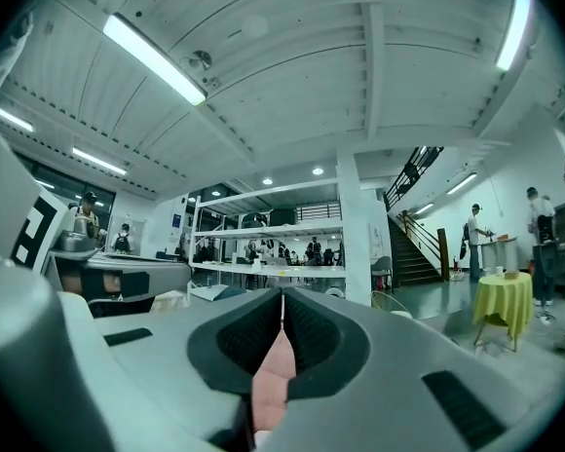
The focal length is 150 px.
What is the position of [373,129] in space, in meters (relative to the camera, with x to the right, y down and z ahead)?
(1.126, -1.193, 1.422)

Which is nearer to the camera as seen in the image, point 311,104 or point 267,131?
point 311,104

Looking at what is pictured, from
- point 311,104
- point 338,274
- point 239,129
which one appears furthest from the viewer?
point 239,129

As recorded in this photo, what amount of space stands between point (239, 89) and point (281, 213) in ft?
4.761

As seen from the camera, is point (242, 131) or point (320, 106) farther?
point (242, 131)

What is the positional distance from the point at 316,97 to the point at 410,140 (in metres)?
1.368

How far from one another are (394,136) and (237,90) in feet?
6.641

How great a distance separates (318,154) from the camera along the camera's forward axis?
6.443 ft

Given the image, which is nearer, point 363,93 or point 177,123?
point 363,93

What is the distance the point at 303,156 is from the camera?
6.709 ft

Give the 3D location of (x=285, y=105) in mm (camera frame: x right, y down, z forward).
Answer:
(33, -1411, 1420)

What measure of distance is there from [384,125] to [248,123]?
1.813 m

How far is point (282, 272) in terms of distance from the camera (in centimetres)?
128.5

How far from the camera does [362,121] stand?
1501mm

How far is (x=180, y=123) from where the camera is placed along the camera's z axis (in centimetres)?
153.3

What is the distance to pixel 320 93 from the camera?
1.215 metres

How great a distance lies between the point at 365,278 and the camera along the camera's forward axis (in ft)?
4.072

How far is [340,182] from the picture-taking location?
1251mm

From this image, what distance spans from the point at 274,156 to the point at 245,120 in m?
0.743

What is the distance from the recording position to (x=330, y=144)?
1.844 metres

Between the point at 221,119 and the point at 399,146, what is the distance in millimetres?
2387

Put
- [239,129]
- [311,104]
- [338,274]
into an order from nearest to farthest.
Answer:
[338,274] < [311,104] < [239,129]

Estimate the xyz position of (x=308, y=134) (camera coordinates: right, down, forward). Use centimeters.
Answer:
(36.6, -130.3, 186.6)
